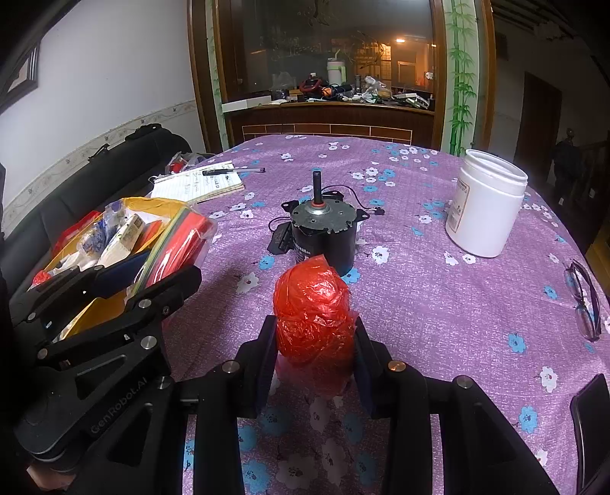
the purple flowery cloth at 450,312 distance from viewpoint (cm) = 17.1
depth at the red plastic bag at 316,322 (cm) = 10.0
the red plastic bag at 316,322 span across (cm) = 3.6
